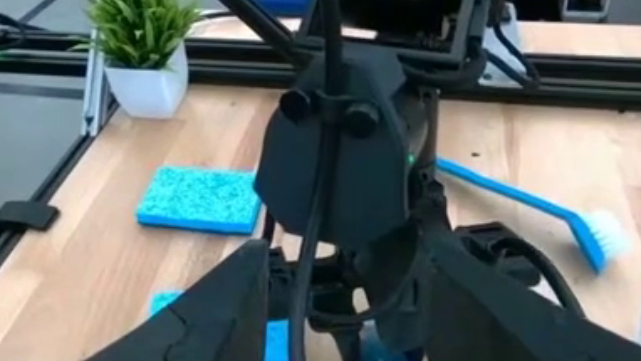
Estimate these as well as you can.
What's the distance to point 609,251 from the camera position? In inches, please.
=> Depth: 16.3 inches.
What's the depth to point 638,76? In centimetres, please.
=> Around 58.9 centimetres.
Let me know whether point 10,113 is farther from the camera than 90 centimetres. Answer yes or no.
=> yes
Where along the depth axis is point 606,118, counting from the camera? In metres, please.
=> Around 0.566 metres.
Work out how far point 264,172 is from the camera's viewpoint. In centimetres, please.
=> It's 21.9 centimetres away.
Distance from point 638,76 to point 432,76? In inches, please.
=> Around 17.9 inches, point to point.
